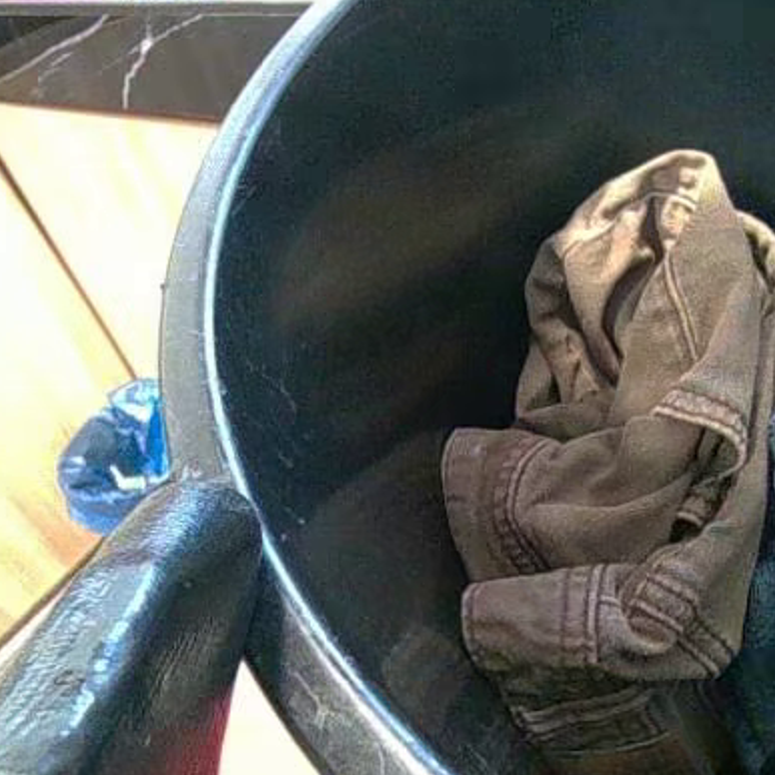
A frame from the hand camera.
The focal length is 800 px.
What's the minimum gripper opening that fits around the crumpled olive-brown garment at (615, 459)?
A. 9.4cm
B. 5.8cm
A
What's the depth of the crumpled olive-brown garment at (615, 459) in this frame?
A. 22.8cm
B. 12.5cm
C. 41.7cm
A
